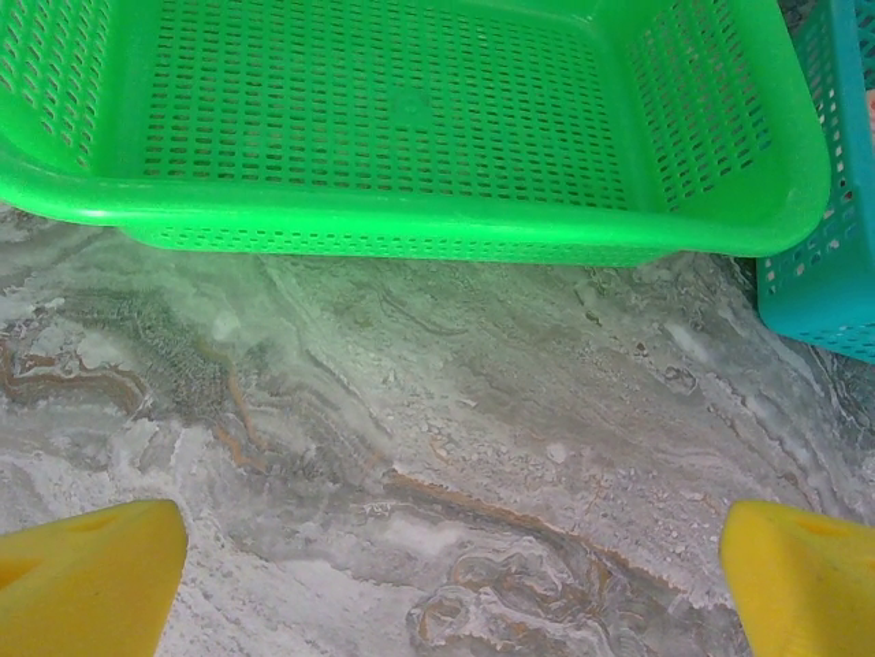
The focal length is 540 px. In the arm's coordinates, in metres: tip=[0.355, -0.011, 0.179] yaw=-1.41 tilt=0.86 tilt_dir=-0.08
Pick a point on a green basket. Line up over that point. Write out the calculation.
Green basket: at (521, 130)
Going straight down, the gripper lands at: (353, 539)
Offset right in the picture ≈ 0.086 m
Offset up in the picture ≈ 0.238 m
Picture right, in the arm's axes = (cos(yaw), sin(yaw)) = (cos(-1.41), sin(-1.41)) = (0.160, -0.987)
Picture up, in the arm's axes = (-sin(yaw), cos(yaw)) = (0.987, 0.160)
Move = offset right × picture right + offset up × picture up = 0.086 × (0.160, -0.987) + 0.238 × (0.987, 0.160) = (0.249, -0.047) m
New position = tip + move = (0.355, -0.011) + (0.249, -0.047) = (0.604, -0.058) m
Distance to move = √(0.249² + (-0.047)²) = 0.253 m
Lined up to begin with (within 0.02 m)? 0.253 ≥ 0.02, so no
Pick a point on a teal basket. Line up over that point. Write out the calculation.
Teal basket: at (815, 286)
Going straight down, the gripper lands at: (353, 539)
Offset right in the picture ≈ 0.231 m
Offset up in the picture ≈ 0.127 m
Picture right, in the arm's axes = (cos(yaw), sin(yaw)) = (cos(-1.41), sin(-1.41)) = (0.160, -0.987)
Picture up, in the arm's axes = (-sin(yaw), cos(yaw)) = (0.987, 0.160)
Move = offset right × picture right + offset up × picture up = 0.231 × (0.160, -0.987) + 0.127 × (0.987, 0.160) = (0.162, -0.208) m
New position = tip + move = (0.355, -0.011) + (0.162, -0.208) = (0.517, -0.219) m
Distance to move = √(0.162² + (-0.208)²) = 0.264 m
Lined up to begin with (within 0.02 m)? 0.264 ≥ 0.02, so no
